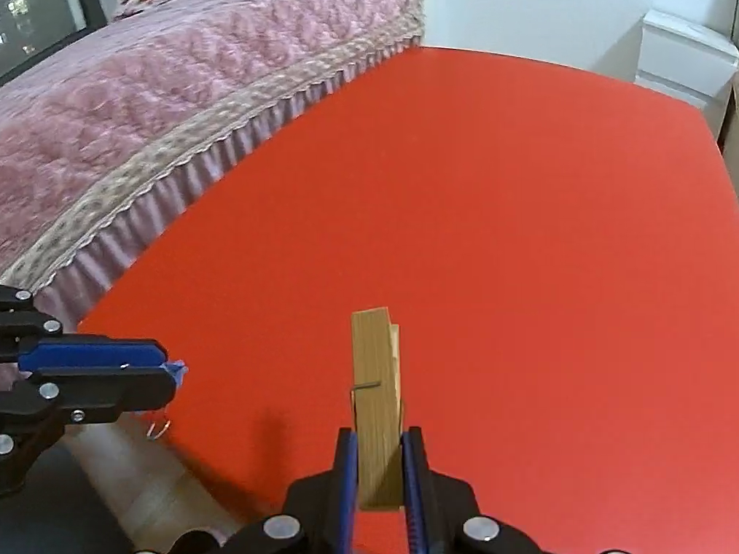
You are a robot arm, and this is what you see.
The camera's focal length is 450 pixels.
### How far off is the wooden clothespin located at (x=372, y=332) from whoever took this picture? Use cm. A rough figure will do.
I'd say 13 cm.

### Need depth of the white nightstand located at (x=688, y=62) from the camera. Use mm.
It's about 968 mm away.

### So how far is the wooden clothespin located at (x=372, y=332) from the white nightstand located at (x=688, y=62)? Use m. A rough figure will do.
About 1.56 m, straight-line.

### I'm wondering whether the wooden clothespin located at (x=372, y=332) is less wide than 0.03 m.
yes

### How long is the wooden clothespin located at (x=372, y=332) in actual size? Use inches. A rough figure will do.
2 in or so.

